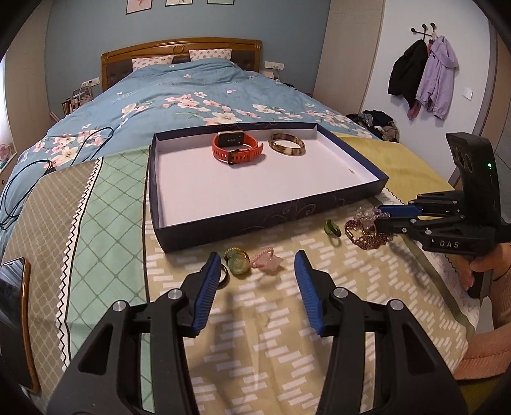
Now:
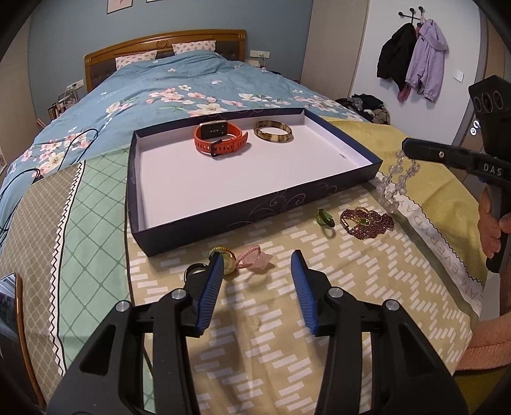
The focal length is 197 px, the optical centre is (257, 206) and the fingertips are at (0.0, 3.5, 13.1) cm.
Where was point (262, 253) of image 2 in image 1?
[274, 255]
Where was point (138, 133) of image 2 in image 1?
[157, 136]
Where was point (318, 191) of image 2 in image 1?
[327, 202]
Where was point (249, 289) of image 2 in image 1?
[259, 288]
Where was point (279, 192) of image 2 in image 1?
[292, 201]
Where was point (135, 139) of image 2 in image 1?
[155, 141]
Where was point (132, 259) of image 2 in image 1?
[149, 254]
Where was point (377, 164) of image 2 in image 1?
[384, 180]
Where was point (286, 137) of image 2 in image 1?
[298, 150]
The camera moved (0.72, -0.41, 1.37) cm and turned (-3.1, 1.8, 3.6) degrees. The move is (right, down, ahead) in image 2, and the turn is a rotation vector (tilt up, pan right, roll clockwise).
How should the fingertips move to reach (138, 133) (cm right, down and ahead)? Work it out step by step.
Same point in image 1: (157, 136)
Lens distortion: too large to triangulate
Estimated depth ≈ 22.6 cm
Right of the camera ≈ -16.7 cm
Down from the camera ≈ -10.2 cm
Offset = (right, down, depth) − fingertips = (-16.7, -10.2, 22.6) − (0.0, 3.5, 13.1) = (-16.7, -13.7, 9.5) cm
Would the fingertips close on that exact spot? no
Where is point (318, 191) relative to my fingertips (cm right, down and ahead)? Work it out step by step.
Same point in image 1: (327, 202)
Lens distortion: small
With the camera's turn undone = (327, 202) rotated by (3.1, -1.8, -3.6) degrees = (320, 187)
Shift in y = 187 − 191 = -4 px, too small to triangulate
Estimated depth ≈ 19.0 cm
Right of the camera ≈ 6.1 cm
Down from the camera ≈ -1.5 cm
Offset = (right, down, depth) − fingertips = (6.1, -1.5, 19.0) − (0.0, 3.5, 13.1) = (6.1, -5.0, 5.9) cm
Would the fingertips close on that exact spot? no
